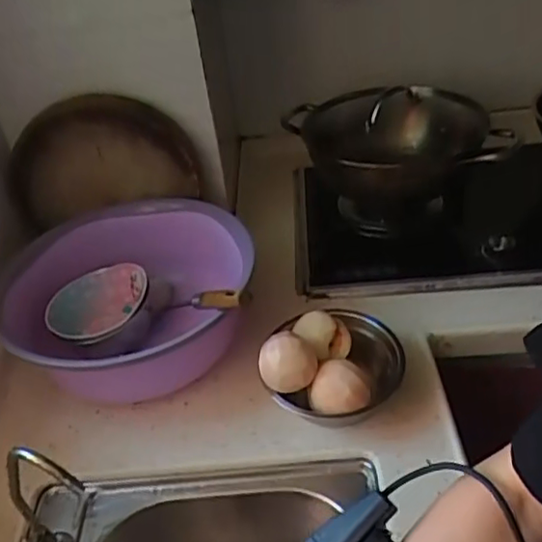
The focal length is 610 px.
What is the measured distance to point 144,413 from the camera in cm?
75.4

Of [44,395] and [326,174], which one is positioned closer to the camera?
[44,395]

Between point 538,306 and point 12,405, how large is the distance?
703mm

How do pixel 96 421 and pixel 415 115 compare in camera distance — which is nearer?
pixel 96 421

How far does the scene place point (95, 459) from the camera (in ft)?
2.320

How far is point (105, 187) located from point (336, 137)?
392 millimetres

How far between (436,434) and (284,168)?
622 mm

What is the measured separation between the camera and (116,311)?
2.883 ft

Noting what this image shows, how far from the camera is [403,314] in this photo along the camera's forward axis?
2.790 feet

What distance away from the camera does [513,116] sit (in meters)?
1.033

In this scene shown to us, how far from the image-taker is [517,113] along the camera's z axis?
1.038 meters

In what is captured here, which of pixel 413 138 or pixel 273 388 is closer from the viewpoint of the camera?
pixel 273 388

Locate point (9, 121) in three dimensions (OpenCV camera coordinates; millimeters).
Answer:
(-474, -271, 1085)

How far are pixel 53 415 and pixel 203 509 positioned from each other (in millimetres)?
224

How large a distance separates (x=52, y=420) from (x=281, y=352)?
1.037 feet

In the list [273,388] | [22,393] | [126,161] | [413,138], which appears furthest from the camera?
[413,138]

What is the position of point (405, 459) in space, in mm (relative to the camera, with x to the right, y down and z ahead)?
(148, 208, 672)

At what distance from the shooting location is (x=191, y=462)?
0.705 meters

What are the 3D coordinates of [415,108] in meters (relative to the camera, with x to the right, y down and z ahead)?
(0.226, -0.254, 0.948)

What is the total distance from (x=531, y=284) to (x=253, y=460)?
0.462 metres

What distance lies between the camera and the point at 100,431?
0.736m

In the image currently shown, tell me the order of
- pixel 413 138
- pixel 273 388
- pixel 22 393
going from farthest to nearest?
pixel 413 138, pixel 22 393, pixel 273 388

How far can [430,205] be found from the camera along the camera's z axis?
3.106ft
